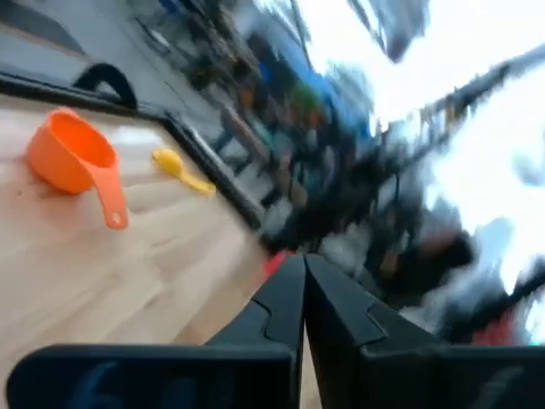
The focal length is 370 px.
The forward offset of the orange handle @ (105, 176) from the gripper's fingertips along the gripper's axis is 251 mm.
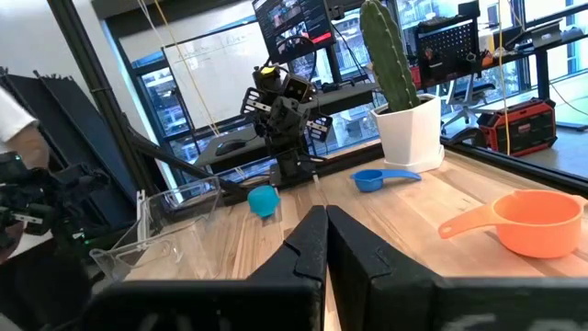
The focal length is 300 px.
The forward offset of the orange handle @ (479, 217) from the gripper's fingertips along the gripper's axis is 210 mm.
